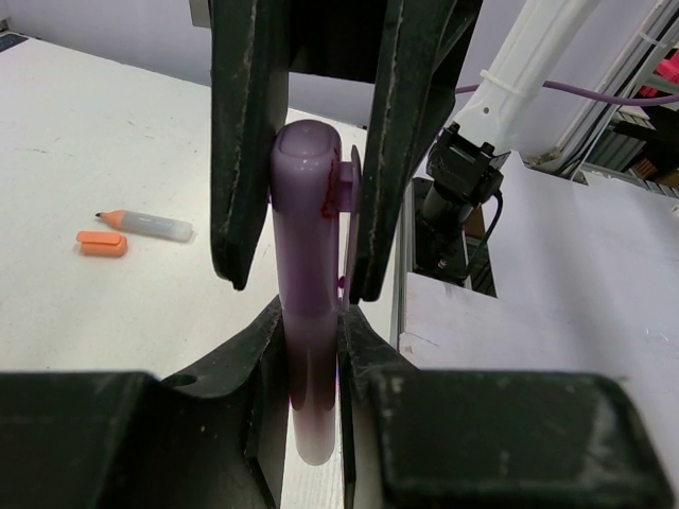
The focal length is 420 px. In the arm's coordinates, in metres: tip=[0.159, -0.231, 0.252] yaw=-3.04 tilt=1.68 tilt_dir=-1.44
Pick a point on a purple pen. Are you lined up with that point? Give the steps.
Purple pen: at (312, 190)
Where the gripper would land if it went straight down: (261, 501)
Offset right in the image ≈ -0.012 m (measured in the arm's xy plane; from this camera angle, the point appears right of the landing spot)
Offset up in the image ≈ -0.027 m (measured in the arm's xy plane; from this camera angle, the point appears above the landing spot)
Image right, in the arm's axes = (cos(yaw), sin(yaw)) = (cos(-3.04), sin(-3.04)) = (-0.995, -0.101)
Image up, in the arm's axes = (-sin(yaw), cos(yaw)) = (0.101, -0.995)
Move = offset right · image right + offset up · image up = -0.012 · (-0.995, -0.101) + (-0.027) · (0.101, -0.995) = (0.009, 0.028) m
Goal = tip + move = (0.159, -0.231) + (0.009, 0.028) = (0.168, -0.203) m
Distance to move = √(0.009² + 0.028²) = 0.029 m
Lined up (within 0.02 m)? 0.029 ≥ 0.02, so no
